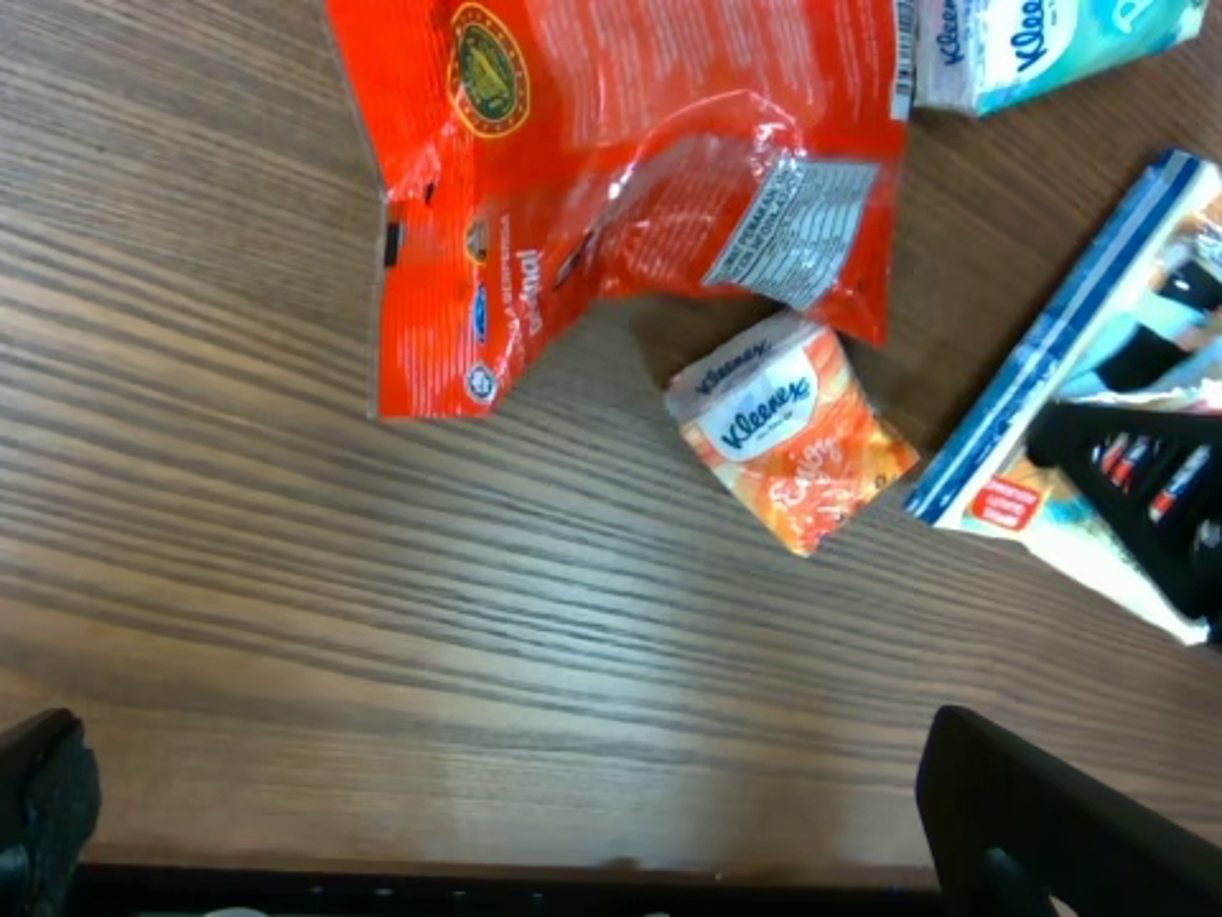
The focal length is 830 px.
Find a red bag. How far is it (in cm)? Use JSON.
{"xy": [612, 177], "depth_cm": 18.0}
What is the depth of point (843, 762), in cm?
40.1
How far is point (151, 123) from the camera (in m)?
0.189
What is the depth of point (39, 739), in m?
0.086
